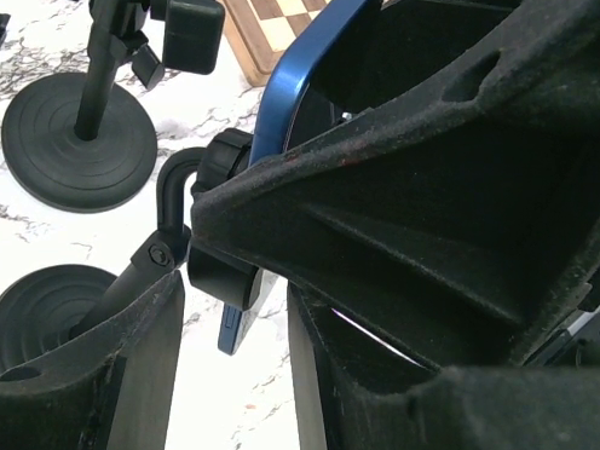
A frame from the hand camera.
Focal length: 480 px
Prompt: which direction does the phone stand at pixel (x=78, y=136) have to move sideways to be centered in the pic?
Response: Right

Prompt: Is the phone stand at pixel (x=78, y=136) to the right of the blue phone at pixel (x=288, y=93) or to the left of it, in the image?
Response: Left

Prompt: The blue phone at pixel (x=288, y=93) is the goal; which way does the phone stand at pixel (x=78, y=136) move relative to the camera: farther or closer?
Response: Closer

